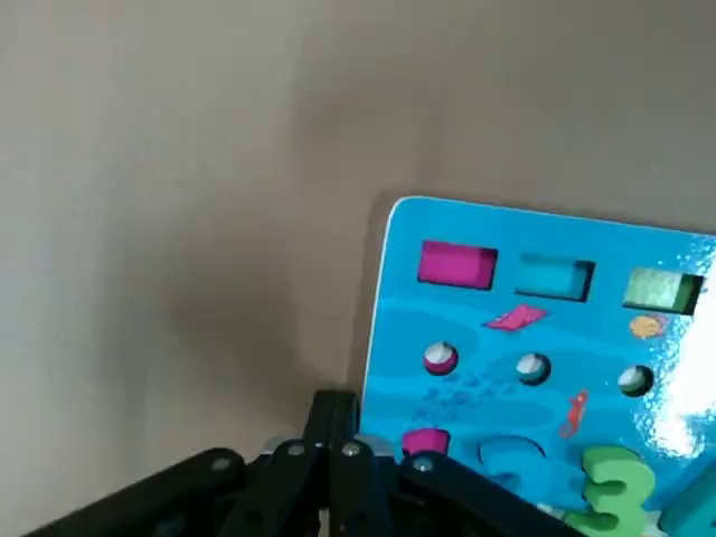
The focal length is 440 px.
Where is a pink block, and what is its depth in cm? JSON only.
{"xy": [461, 265], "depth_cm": 14.1}
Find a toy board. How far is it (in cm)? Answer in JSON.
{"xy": [543, 344], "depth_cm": 14.6}
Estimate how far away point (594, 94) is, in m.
0.134
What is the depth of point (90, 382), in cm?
15.2
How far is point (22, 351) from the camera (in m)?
0.149
